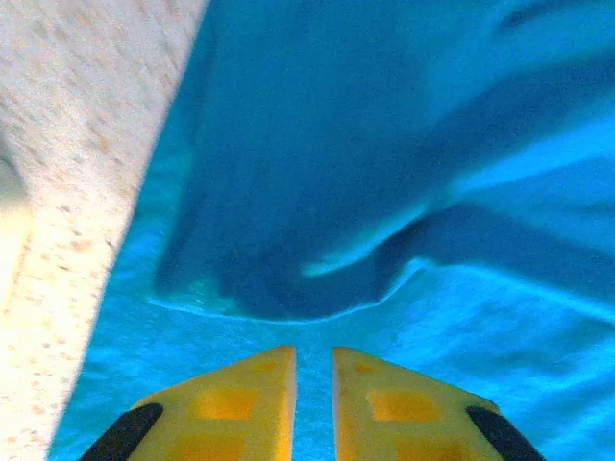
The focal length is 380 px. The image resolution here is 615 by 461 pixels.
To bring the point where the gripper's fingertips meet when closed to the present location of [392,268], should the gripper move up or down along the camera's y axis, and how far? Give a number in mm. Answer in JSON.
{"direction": "up", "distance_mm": 22}

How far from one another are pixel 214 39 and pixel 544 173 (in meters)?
0.113

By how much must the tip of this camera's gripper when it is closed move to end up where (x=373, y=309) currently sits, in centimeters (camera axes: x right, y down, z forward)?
(2.1, -0.7, 3.3)

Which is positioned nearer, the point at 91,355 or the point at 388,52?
the point at 388,52

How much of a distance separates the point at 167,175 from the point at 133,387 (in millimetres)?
79

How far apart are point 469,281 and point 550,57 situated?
7.3cm

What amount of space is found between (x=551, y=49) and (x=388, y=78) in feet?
0.163

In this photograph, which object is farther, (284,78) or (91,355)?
(91,355)

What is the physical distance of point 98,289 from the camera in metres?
0.136

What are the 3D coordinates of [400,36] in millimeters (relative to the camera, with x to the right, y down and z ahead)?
(29, -60, 114)

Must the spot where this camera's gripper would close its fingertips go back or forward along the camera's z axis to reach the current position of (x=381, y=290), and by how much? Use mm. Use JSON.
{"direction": "forward", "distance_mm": 28}

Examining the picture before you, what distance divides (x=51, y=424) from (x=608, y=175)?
21.6cm

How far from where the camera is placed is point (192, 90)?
12.3 centimetres

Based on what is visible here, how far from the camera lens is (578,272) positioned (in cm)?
11.7

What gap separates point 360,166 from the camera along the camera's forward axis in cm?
11.9

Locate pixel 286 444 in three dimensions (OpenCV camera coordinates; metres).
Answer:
(-0.004, 0.044, 0.076)

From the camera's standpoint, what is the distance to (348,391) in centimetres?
6.8

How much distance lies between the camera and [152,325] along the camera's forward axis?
134 millimetres

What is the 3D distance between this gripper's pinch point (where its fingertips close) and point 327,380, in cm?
4.1

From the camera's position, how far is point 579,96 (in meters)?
0.109

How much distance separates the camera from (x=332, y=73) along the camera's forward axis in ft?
0.378

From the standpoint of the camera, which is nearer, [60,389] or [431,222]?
[431,222]

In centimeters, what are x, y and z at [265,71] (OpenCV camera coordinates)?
(-1.3, -5.0, 11.7)

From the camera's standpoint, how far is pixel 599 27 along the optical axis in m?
0.110

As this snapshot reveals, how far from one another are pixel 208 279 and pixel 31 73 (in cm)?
9.5
